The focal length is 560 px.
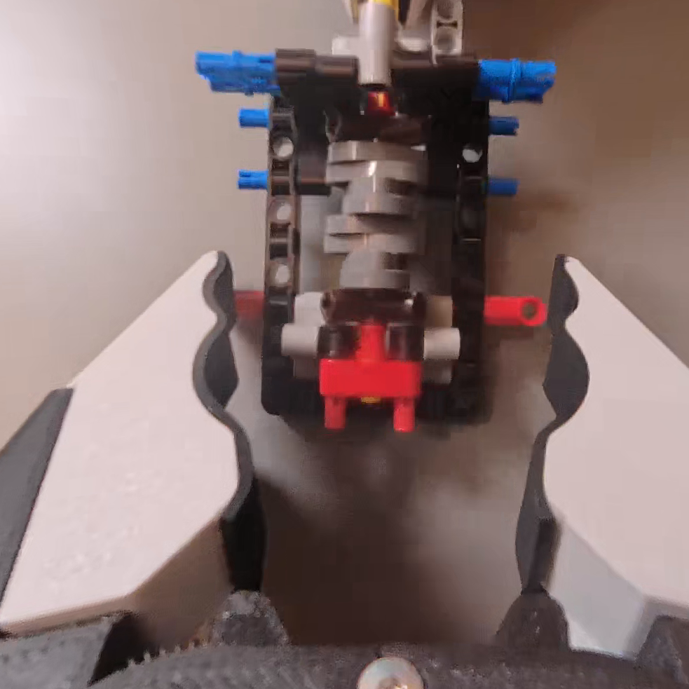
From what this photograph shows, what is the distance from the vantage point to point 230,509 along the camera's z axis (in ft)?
0.241

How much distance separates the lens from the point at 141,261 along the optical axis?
161 mm

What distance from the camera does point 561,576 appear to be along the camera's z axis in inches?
2.78

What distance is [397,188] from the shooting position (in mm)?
123

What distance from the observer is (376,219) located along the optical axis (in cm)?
12.4

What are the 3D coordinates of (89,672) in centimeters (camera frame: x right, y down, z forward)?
(-2.4, 3.1, 6.0)

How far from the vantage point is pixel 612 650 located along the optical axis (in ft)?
0.220

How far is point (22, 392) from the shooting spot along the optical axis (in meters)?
0.155

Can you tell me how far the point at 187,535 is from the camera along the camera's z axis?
0.071 metres

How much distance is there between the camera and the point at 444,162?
13.9 centimetres
